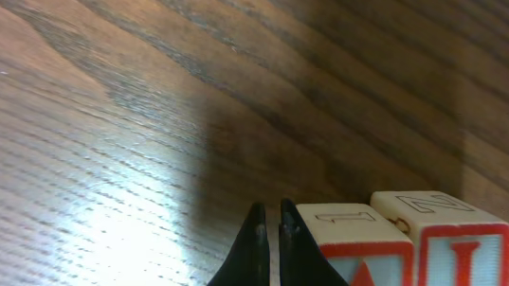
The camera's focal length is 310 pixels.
Question: From the wrist camera, does the block located at (462,239) show up left or right of the gripper?
Answer: Right.

